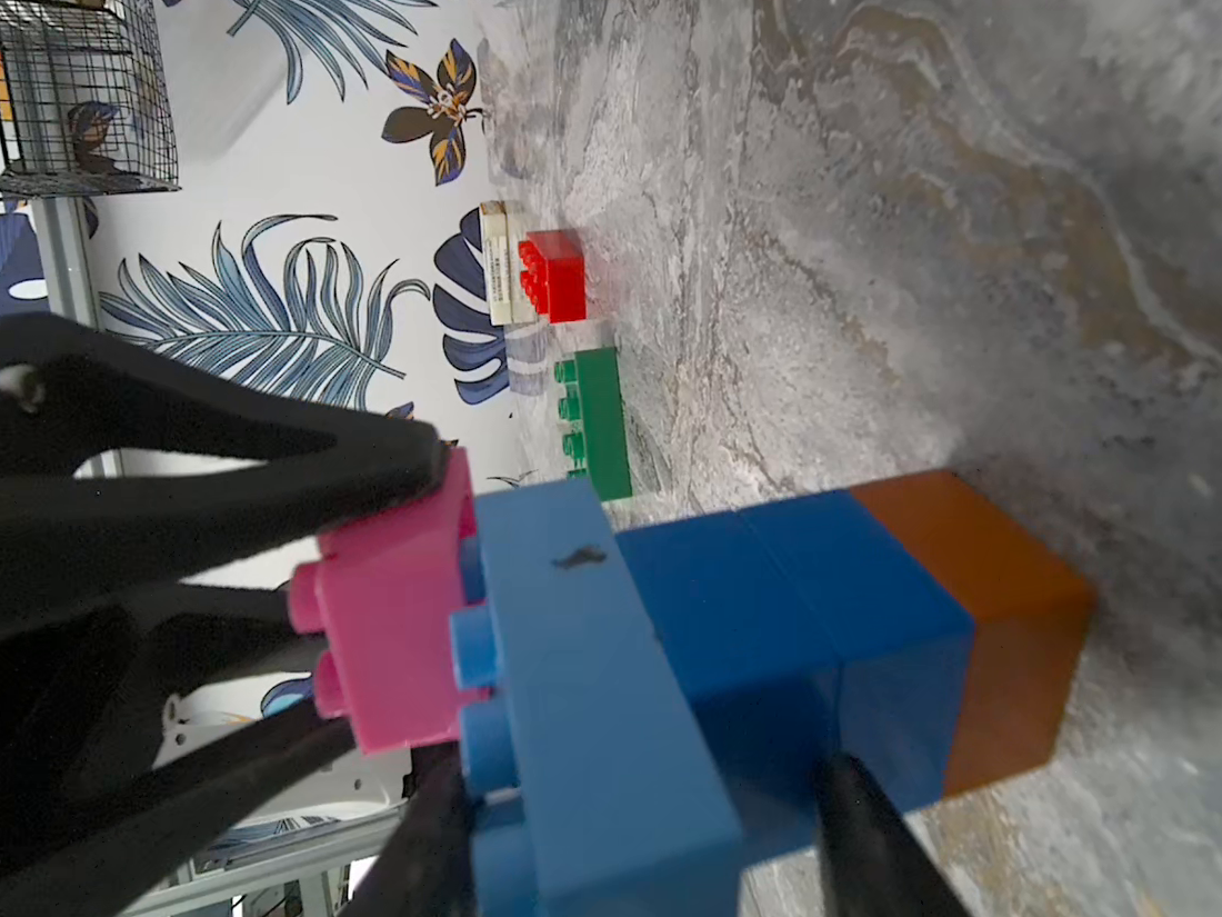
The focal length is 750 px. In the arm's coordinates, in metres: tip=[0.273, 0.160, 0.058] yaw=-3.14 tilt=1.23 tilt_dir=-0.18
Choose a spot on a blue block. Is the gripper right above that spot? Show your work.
Blue block: at (612, 848)
Spot straight below the gripper: (1025, 696)
Offset right in the picture ≈ 0.023 m, after correcting for the viewing angle (in raw pixels, the point is left of the landing spot)
Offset up in the picture ≈ 0.022 m, after correcting for the viewing angle (in raw pixels, the point is below the landing spot)
Picture right, in the arm's axes = (cos(yaw), sin(yaw)) = (cos(-3.14), sin(-3.14)) = (-1.000, -0.002)
Picture up, in the arm's axes = (-sin(yaw), cos(yaw)) = (0.002, -1.000)
Move = offset right * picture right + offset up * picture up = 0.023 * (-1.000, -0.002) + 0.022 * (0.002, -1.000) = (-0.023, -0.022) m
Target = tip + move = (0.273, 0.160) + (-0.023, -0.022) = (0.250, 0.138) m
Length of the move = sqrt((-0.023)^2 + (-0.022)^2) = 0.032 m
Lined up (within 0.02 m)? 0.032 >= 0.02, so no
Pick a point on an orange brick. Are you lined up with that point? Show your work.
Orange brick: at (1027, 598)
Spot straight below the gripper: (1025, 696)
Offset right in the picture ≈ 0.007 m
Offset up in the picture ≈ 0.023 m
Picture right, in the arm's axes = (cos(yaw), sin(yaw)) = (cos(-3.14), sin(-3.14)) = (-1.000, -0.002)
Picture up, in the arm's axes = (-sin(yaw), cos(yaw)) = (0.002, -1.000)
Move = offset right * picture right + offset up * picture up = 0.007 * (-1.000, -0.002) + 0.023 * (0.002, -1.000) = (-0.007, -0.023) m
Target = tip + move = (0.273, 0.160) + (-0.007, -0.023) = (0.266, 0.137) m
Length of the move = sqrt((-0.007)^2 + (-0.023)^2) = 0.024 m
Lined up (within 0.02 m)? 0.024 >= 0.02, so no
